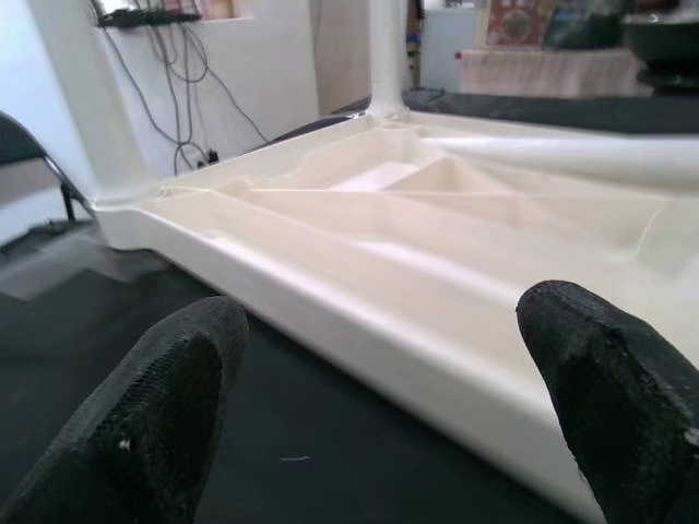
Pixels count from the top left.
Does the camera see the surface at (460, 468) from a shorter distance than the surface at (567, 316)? No.
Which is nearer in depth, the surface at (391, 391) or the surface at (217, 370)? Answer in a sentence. Checking the surface at (391, 391) against the surface at (217, 370), the one with less depth is the surface at (217, 370).
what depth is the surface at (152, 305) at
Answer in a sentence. The z-distance from the camera to the surface at (152, 305) is 257 millimetres.
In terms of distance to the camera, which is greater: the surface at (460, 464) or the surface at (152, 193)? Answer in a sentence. Depth comparison of the surface at (460, 464) and the surface at (152, 193): the farther is the surface at (152, 193).
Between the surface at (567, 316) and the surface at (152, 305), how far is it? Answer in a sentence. The Euclidean distance from the surface at (152, 305) to the surface at (567, 316) measures 235 millimetres.
